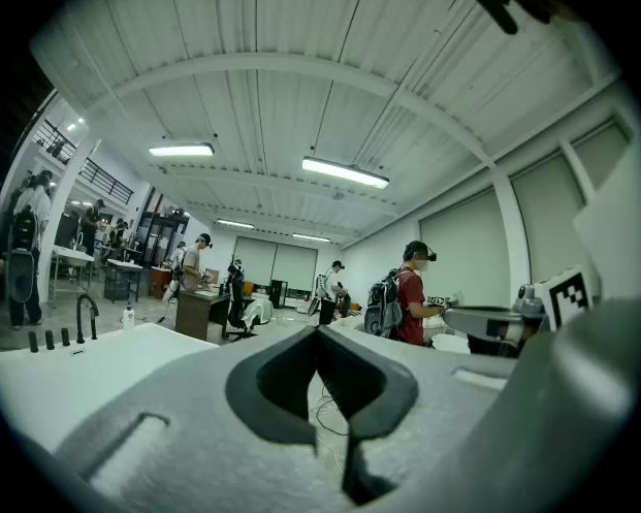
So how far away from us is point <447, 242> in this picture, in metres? It's about 2.207 metres away.
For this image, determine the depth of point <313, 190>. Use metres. I'd estimate 2.629 metres.
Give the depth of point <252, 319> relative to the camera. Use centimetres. The camera is 207.4 centimetres from point <252, 319>.
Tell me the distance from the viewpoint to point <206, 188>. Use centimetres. Somewhere near 301.1 centimetres.
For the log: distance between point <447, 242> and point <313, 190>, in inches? Roughly 97.7 inches in a straight line.
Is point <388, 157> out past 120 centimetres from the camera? yep
